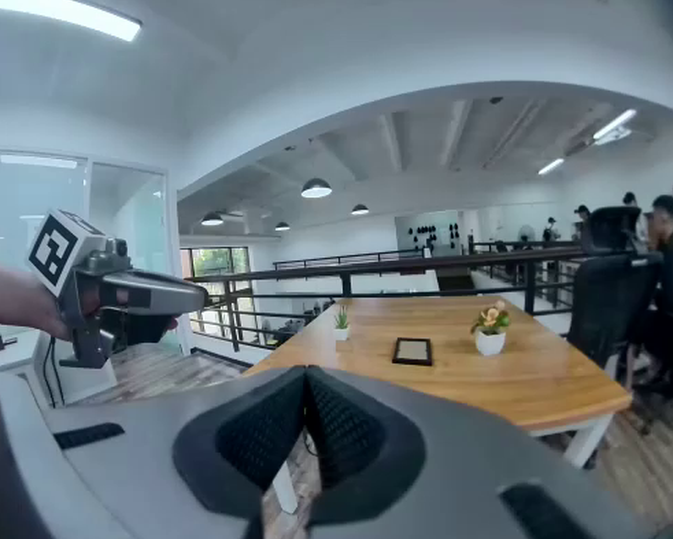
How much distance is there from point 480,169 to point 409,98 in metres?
5.464

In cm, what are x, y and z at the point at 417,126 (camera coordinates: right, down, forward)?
(172.8, -287.4, 367.6)

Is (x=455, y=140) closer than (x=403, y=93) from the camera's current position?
No

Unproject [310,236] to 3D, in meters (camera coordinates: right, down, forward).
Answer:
(-0.816, -1.053, 6.502)

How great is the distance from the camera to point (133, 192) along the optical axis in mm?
1756

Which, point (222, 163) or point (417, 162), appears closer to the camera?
point (222, 163)

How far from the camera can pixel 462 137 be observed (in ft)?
12.572

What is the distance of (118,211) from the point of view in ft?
5.294

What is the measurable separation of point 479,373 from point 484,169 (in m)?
6.705

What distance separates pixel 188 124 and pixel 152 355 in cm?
313.0

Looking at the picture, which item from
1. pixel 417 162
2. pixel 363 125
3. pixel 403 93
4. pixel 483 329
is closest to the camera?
pixel 483 329

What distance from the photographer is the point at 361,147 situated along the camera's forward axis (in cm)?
424.0

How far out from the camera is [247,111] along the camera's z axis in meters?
1.628

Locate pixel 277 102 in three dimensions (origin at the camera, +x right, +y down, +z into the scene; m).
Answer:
(-0.483, -1.510, 1.503)

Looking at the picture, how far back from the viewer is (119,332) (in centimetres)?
15.4

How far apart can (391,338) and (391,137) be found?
4.488 meters

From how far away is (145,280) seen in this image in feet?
0.499

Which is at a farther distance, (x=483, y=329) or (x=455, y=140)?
(x=455, y=140)

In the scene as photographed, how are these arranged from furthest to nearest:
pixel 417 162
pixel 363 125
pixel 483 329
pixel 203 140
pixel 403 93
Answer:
pixel 417 162, pixel 363 125, pixel 203 140, pixel 403 93, pixel 483 329

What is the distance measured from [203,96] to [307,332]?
9.998 ft

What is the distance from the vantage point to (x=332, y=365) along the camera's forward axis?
0.580 meters

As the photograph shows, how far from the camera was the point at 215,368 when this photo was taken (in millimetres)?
1820

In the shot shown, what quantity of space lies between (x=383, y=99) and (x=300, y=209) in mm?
5194
